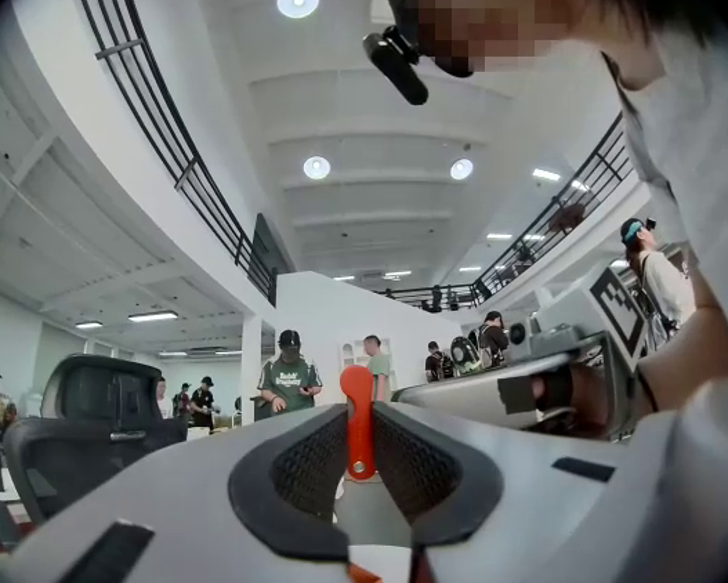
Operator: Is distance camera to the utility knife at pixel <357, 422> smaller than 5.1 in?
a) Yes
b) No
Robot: a) Yes
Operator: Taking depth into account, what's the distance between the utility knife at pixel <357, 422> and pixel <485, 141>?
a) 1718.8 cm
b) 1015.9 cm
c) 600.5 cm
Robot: c) 600.5 cm
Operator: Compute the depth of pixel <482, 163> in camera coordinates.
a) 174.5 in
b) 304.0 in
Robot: a) 174.5 in
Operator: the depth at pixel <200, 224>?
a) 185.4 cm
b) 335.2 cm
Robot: a) 185.4 cm
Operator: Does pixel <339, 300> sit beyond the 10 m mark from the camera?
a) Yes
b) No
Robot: b) No
